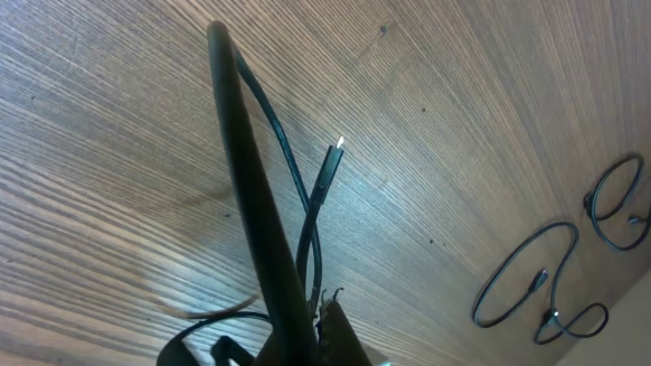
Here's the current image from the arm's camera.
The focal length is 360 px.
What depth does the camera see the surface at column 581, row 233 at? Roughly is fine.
0.58 metres
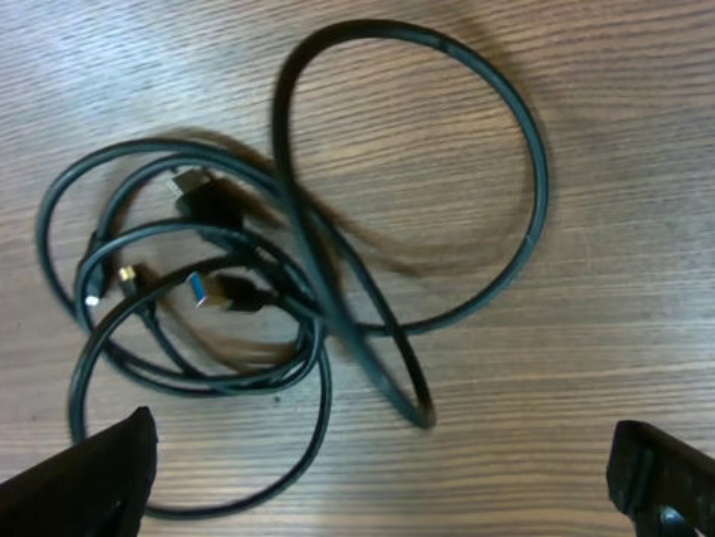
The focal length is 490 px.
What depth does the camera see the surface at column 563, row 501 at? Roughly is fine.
0.27 metres
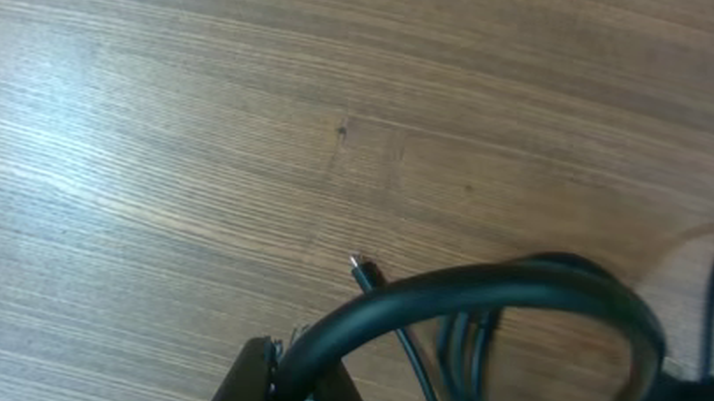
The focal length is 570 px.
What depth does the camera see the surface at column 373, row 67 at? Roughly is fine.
0.36 metres
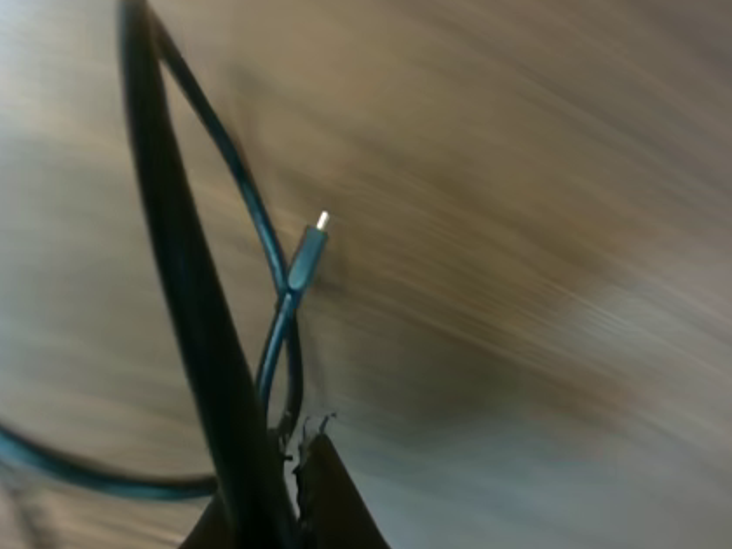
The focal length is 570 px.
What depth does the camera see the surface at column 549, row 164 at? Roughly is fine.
0.25 metres
